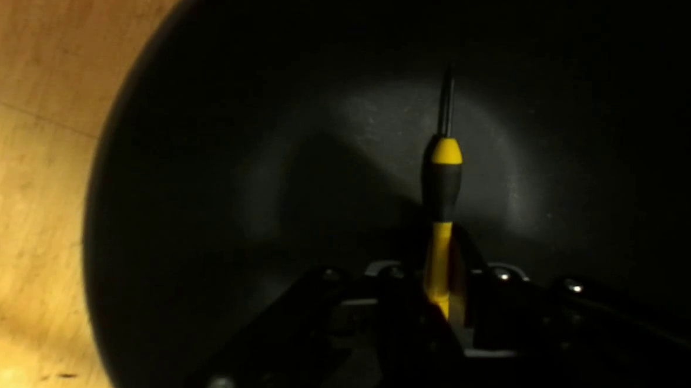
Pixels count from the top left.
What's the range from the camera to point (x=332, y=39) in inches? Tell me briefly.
Roughly 5.2 in from the viewpoint.
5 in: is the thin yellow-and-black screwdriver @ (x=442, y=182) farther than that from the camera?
yes
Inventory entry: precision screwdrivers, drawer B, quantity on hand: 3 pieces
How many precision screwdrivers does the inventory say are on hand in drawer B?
The inventory lists 3 pieces on hand.
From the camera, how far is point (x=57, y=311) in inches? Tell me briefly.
Estimated at 6.3 in.
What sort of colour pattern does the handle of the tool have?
yellow and black bands
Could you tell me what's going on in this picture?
A robot's dark gripper is at the bottom of the view, with a small yellow and black screwdriver by it, over a round black container on a light brown surface.
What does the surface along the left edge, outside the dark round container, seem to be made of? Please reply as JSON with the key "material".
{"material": "wood"}
